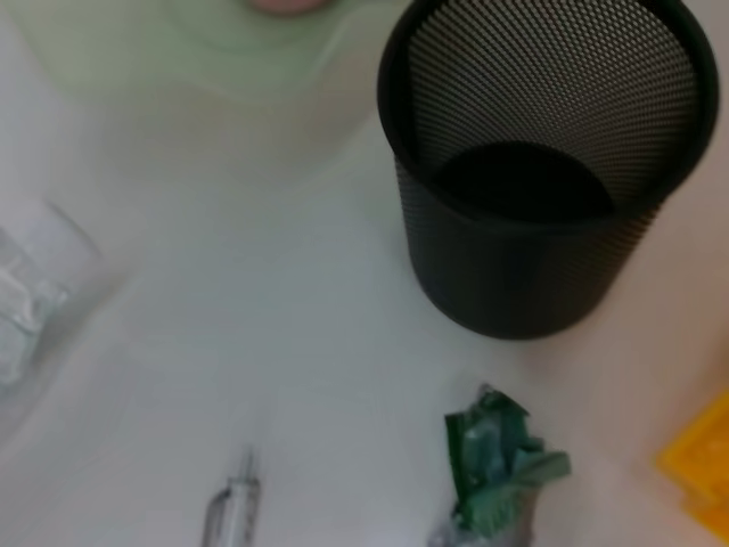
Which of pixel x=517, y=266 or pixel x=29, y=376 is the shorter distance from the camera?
Pixel x=517, y=266 is closer to the camera.
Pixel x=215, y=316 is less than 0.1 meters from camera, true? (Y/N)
N
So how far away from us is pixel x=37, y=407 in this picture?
Approximately 0.265 meters.
